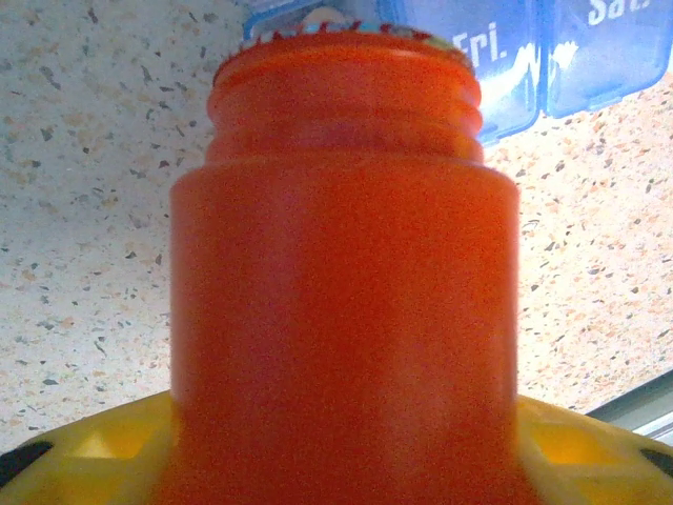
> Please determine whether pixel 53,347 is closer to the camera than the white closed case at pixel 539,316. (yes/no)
I can't spot any white closed case.
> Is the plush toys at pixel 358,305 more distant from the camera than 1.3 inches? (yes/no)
No plush toys in view, so I can't say.
